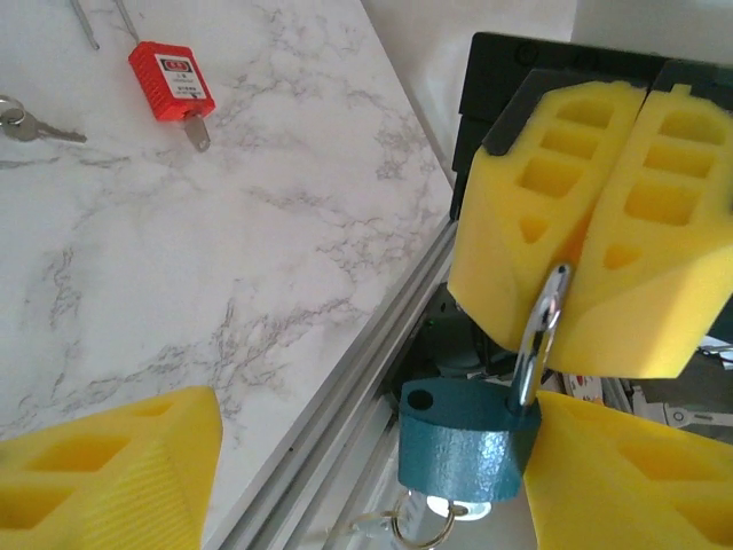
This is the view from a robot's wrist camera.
Query: Q: distance between the spot at (175, 308) and the teal padlock at (464, 444)?
Result: The vector from the spot at (175, 308) to the teal padlock at (464, 444) has a length of 23.8 centimetres.
Query: Tell me the distance from the viewpoint to the teal padlock at (464, 444).
Result: The teal padlock at (464, 444) is at a depth of 7.6 centimetres.
Query: In the actual world, the spot at (378, 160) is how far from the spot at (107, 454)?
Result: Going straight from the spot at (378, 160) to the spot at (107, 454) covers 47.9 centimetres.
